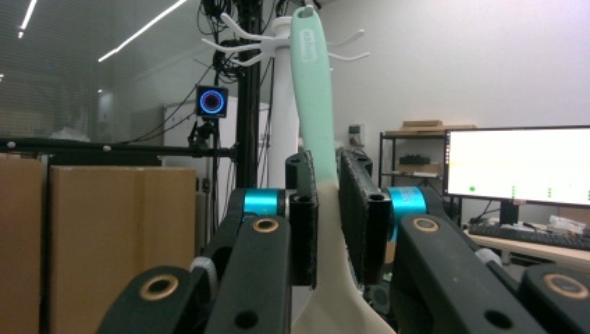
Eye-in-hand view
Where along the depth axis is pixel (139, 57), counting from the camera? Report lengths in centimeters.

It's about 265.1 centimeters away.

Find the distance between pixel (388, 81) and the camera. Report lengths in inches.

About 130.2 inches from the camera.

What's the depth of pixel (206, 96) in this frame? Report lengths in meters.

Its depth is about 1.245 meters.

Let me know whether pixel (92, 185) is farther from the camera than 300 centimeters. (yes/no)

No

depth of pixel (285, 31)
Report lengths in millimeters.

210 millimeters or so.

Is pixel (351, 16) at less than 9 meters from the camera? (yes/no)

Yes

